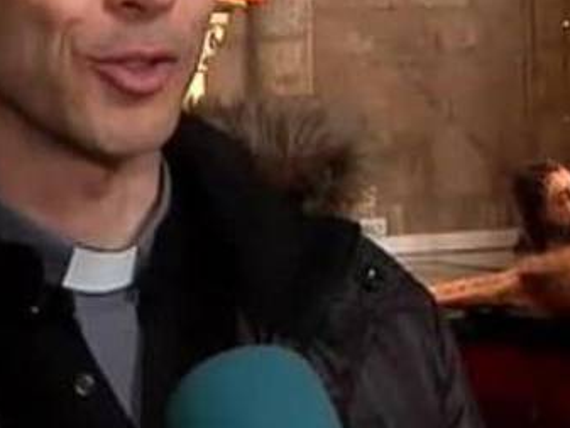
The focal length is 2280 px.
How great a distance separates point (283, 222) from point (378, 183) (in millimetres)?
345

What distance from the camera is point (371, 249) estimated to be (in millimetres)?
1466

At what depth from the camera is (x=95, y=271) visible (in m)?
1.36

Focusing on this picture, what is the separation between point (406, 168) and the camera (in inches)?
341

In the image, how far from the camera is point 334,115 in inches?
63.0

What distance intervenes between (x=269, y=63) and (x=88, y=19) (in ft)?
22.6

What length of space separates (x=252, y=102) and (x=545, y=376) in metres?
3.48

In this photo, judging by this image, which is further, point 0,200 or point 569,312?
point 569,312

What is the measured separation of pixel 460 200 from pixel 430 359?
7397 millimetres

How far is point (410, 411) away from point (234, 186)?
181 mm

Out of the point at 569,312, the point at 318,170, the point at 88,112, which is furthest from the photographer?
the point at 569,312

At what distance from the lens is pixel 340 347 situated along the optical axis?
1394 mm

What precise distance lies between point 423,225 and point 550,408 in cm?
390

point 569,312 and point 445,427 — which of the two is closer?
point 445,427

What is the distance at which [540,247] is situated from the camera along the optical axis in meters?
5.90

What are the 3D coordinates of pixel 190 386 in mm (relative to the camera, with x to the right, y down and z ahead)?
(-49, 89, 1187)

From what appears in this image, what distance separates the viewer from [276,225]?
4.71 feet

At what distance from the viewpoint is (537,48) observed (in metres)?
8.99

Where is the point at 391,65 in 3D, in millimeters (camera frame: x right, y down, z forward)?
(405, -566, 8664)

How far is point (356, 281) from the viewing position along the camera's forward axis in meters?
1.43

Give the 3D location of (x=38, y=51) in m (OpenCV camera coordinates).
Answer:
(-0.14, -0.09, 1.28)

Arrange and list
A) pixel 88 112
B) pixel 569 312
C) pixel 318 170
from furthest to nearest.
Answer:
pixel 569 312 > pixel 318 170 > pixel 88 112
